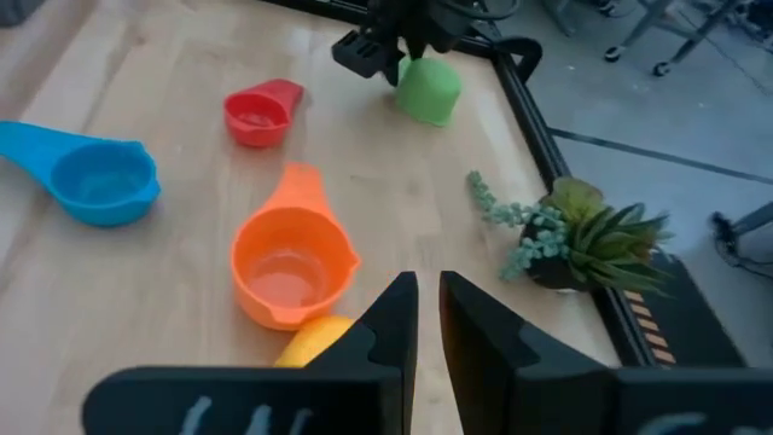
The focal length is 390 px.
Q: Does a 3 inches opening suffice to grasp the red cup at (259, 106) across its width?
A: Yes
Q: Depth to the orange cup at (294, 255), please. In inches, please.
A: About 12.3 inches
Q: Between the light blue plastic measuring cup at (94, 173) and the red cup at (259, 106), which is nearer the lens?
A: The light blue plastic measuring cup
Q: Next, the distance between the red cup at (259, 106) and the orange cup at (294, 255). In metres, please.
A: About 0.164 metres
